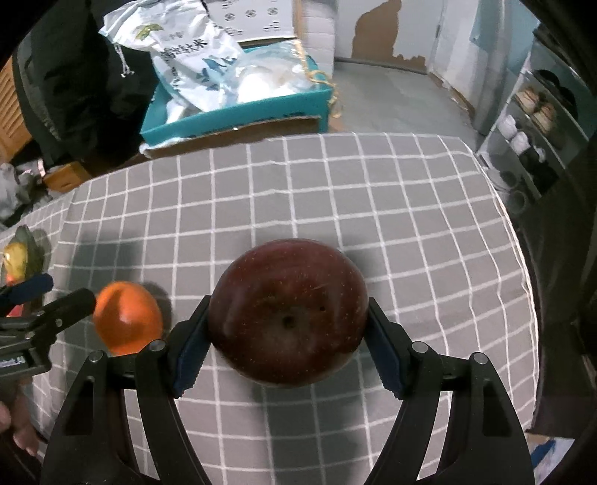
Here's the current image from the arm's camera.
Question: Checking: how far is pixel column 268, row 359 from pixel column 397, row 196? In mm, please.
Answer: 206 mm

Question: Checking: how far is pixel column 304, row 122 from pixel column 169, row 326? In mm, please.
Answer: 376 mm

Question: Checking: how far is pixel column 335, row 431 from pixel column 342, row 350? In mm, please.
Answer: 123 mm

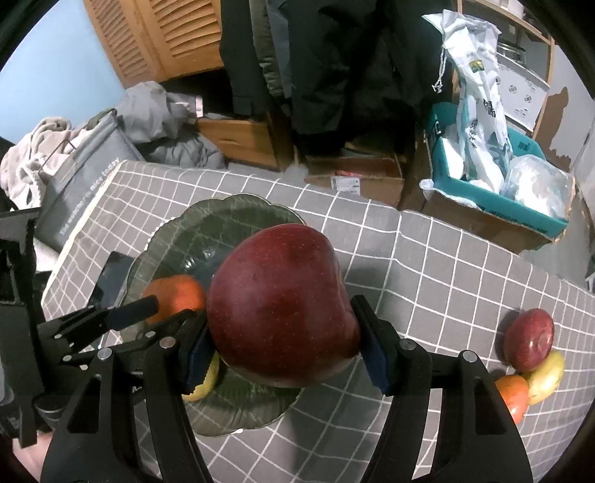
Question: Checking: how far is pixel column 454, row 351 from pixel column 115, row 124? In mm, please.
Answer: 711 mm

Question: Checking: how far is pixel column 448, row 196 from pixel column 321, row 340? In mm, please.
Answer: 361 mm

Question: Checking: how far is pixel column 106, row 324 from pixel column 425, row 266? In mm, please.
Answer: 296 mm

